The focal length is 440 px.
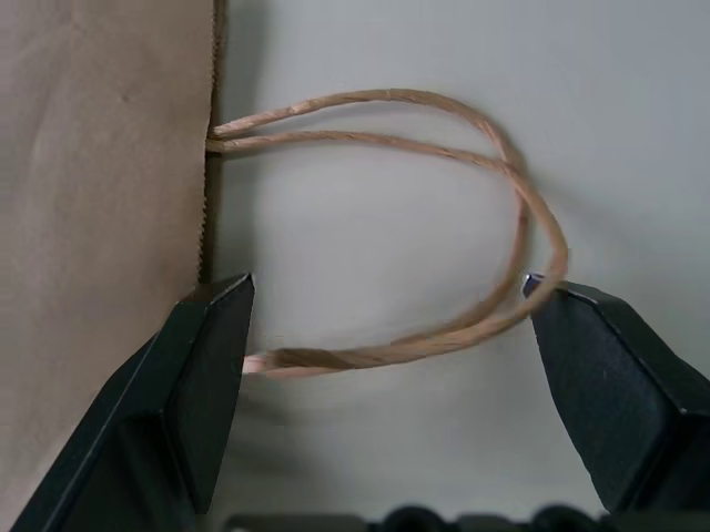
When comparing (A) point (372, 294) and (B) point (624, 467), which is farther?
(A) point (372, 294)

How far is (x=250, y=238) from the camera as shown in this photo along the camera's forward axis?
4.81 inches

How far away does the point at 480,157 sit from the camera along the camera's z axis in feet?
0.376

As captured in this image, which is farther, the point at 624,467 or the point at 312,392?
the point at 312,392

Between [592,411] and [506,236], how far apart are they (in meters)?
0.048

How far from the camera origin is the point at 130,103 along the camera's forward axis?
0.121m

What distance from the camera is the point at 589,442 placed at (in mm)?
77

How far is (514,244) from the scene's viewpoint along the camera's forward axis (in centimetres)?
11.0

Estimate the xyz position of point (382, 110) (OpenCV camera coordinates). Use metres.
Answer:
(0.008, -0.045, 0.124)

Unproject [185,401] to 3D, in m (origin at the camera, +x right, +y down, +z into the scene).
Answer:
(-0.025, 0.020, 0.064)

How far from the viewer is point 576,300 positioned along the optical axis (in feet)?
0.275

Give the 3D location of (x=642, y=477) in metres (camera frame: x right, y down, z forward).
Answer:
(0.044, 0.032, 0.065)

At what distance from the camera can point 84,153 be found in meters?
0.118

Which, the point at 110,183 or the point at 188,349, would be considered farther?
the point at 110,183

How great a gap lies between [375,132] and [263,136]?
0.106ft

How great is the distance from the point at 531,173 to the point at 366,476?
8.7cm

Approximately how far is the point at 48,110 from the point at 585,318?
0.149m

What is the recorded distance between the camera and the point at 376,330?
0.363 feet

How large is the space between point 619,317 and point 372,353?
4.8 cm

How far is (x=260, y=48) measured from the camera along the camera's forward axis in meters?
0.133

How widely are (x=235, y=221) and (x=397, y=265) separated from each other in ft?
0.156
